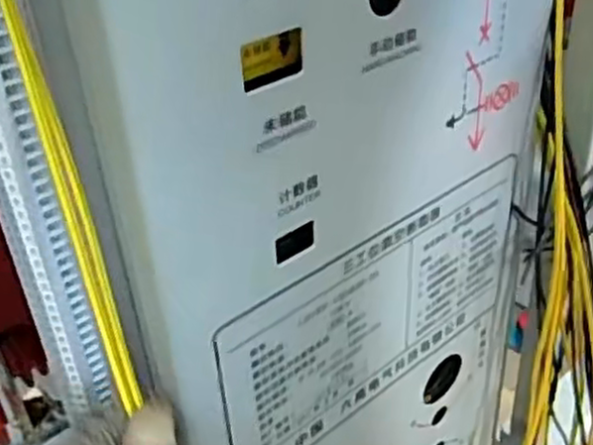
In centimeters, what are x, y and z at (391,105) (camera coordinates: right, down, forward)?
(4.6, -5.7, 35.1)

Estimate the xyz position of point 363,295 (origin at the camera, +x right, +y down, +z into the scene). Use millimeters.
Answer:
(37, 40, 401)

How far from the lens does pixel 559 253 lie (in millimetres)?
510

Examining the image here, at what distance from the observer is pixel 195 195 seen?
295mm

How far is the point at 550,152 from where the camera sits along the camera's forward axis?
0.465m

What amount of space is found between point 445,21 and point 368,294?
0.152 meters

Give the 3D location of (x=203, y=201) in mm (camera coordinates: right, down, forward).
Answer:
(-37, -8, 298)

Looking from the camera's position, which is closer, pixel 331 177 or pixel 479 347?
pixel 331 177

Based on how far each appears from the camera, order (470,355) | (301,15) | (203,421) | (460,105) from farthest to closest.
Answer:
(470,355)
(460,105)
(203,421)
(301,15)

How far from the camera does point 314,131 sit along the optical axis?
320 millimetres

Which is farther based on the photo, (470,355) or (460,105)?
(470,355)

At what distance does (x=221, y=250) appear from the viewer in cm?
31.4

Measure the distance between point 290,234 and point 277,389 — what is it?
0.093 m

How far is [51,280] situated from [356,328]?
6.66 inches

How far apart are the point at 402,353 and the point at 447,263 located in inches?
2.53

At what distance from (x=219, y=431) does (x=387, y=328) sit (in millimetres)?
124

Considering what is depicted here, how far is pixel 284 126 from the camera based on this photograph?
0.307 meters

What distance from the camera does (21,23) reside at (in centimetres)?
26.6

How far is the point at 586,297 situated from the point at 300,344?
10.52 inches

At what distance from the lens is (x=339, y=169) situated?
343mm

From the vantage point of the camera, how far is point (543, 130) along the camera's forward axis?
1.499 feet

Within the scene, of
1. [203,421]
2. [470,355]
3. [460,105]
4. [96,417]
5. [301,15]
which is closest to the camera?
[301,15]
